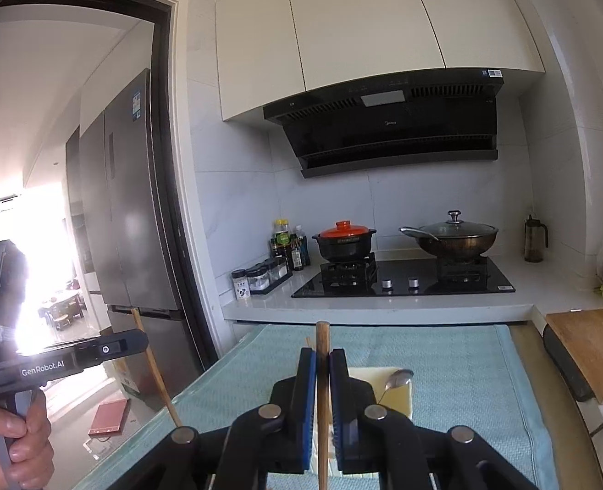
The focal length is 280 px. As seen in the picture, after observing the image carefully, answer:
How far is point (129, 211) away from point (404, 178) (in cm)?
121.6

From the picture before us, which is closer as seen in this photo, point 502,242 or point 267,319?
point 267,319

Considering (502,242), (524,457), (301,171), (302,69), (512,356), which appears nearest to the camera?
(524,457)

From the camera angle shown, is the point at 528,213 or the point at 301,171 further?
the point at 301,171

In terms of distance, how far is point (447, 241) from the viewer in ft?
2.608

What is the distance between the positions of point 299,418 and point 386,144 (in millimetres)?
1162

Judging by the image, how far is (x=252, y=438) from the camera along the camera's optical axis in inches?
2.45

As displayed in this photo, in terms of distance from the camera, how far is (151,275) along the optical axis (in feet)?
3.473

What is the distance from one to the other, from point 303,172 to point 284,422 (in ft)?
4.158

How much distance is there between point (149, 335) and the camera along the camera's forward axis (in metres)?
1.185

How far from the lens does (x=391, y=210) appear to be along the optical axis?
123.8 cm

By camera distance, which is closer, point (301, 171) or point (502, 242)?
point (502, 242)

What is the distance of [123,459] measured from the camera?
1.133 feet

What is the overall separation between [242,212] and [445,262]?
82.1cm

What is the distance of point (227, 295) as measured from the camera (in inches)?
40.53

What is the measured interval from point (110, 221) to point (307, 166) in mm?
995

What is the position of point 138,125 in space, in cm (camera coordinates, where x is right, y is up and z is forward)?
(-66.8, 51.1, 94.4)

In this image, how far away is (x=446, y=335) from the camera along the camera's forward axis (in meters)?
0.624

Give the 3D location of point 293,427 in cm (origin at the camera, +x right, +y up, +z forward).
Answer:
(-0.3, -5.4, 7.1)

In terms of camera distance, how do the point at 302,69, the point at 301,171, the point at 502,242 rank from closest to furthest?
the point at 302,69
the point at 502,242
the point at 301,171

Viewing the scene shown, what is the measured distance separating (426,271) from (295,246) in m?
0.618

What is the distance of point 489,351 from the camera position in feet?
1.669

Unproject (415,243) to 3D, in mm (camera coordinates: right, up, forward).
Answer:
(522, 16, 1223)
